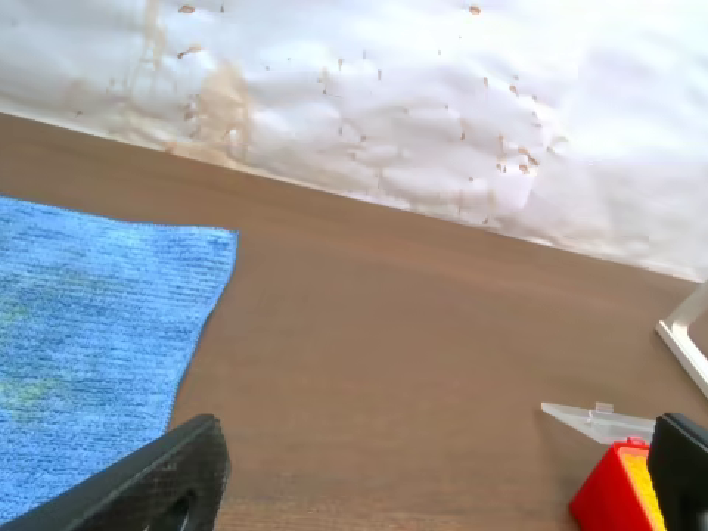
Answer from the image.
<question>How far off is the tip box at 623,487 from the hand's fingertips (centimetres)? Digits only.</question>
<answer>21.6</answer>
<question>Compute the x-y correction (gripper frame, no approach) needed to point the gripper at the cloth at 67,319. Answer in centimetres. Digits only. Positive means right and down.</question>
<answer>-24.1, 9.1</answer>
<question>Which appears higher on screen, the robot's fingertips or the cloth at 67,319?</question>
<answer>the cloth at 67,319</answer>
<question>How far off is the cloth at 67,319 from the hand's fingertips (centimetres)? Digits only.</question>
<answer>30.8</answer>
